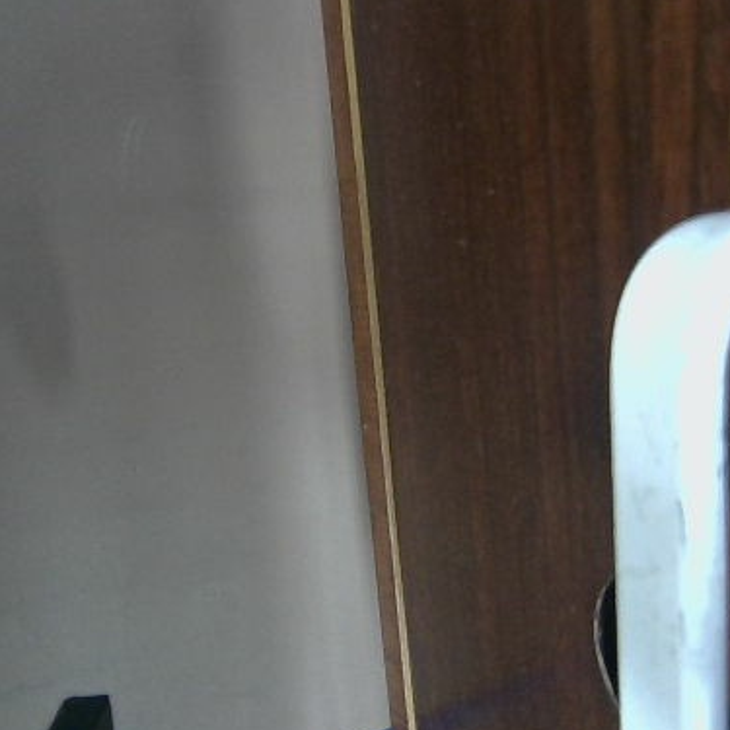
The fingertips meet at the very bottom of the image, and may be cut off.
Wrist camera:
Centering the claw on the handle seen at (x=678, y=540) means moving it 3 centimeters to the right and 4 centimeters up.
From where the picture was taken, the handle seen at (x=678, y=540) is about 11 centimeters away.
